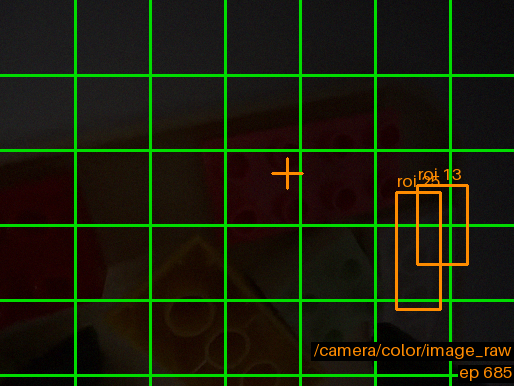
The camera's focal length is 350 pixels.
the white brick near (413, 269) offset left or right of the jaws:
2.5 in to the right
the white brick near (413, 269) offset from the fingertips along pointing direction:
1.3 in
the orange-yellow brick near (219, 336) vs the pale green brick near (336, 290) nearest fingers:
The orange-yellow brick
